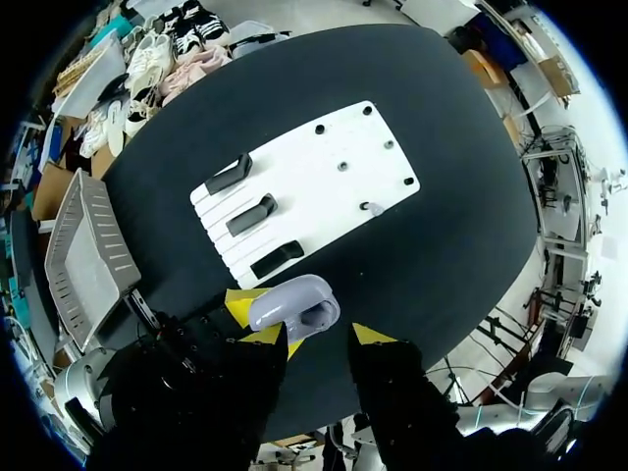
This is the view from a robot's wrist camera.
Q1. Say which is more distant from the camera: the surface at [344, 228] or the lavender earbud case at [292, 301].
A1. surface at [344, 228]

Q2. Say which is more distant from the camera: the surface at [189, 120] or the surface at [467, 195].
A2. surface at [467, 195]

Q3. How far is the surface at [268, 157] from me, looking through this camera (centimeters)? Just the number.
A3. 24.9

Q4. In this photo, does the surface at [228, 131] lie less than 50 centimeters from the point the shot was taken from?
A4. yes

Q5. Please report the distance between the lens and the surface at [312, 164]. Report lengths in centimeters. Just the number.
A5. 25.7

